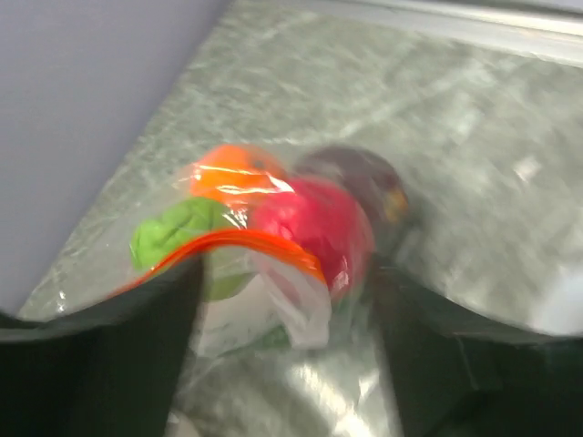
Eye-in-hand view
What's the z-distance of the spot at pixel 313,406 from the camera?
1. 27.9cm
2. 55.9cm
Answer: 1. 27.9cm
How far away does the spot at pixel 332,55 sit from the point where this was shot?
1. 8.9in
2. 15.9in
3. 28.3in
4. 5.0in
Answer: 2. 15.9in
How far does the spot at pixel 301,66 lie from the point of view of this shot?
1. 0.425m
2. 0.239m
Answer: 1. 0.425m
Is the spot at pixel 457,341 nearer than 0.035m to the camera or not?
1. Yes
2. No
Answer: 2. No
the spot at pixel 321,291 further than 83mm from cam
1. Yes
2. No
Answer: 1. Yes
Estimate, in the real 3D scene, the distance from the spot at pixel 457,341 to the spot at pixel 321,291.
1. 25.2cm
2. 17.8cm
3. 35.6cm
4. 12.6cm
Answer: 4. 12.6cm
